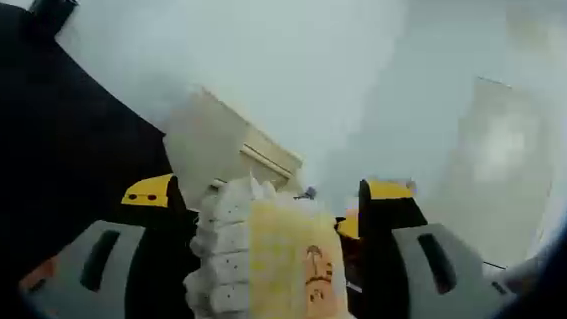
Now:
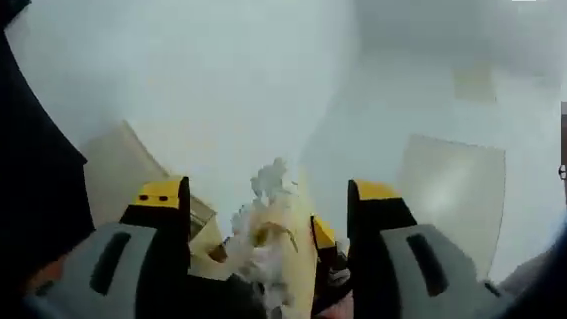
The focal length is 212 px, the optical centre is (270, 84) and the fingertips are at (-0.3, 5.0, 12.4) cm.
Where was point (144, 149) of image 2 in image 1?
[226, 108]
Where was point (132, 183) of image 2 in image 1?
[220, 142]
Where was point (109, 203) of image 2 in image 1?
[196, 166]
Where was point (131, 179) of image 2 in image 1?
[218, 138]
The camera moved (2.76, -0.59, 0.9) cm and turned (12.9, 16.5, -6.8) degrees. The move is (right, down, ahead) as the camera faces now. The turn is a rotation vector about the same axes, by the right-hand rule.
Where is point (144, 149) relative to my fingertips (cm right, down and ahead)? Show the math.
In image 1: (226, 108)
Lens distortion: too large to triangulate
Depth by eye ~ 26.1 cm
Right of the camera ~ -18.4 cm
Down from the camera ~ 9.5 cm
From the fingertips = (right, down, depth) - fingertips = (-18.4, 9.5, 26.1) - (-0.3, 5.0, 12.4) = (-18.1, 4.5, 13.7) cm
Between the fingers? no
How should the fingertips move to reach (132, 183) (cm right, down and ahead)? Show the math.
In image 1: (220, 142)
Lens distortion: too large to triangulate
Depth by eye ~ 20.9 cm
Right of the camera ~ -17.8 cm
Down from the camera ~ 12.8 cm
From the fingertips = (right, down, depth) - fingertips = (-17.8, 12.8, 20.9) - (-0.3, 5.0, 12.4) = (-17.5, 7.8, 8.5) cm
Between the fingers? no
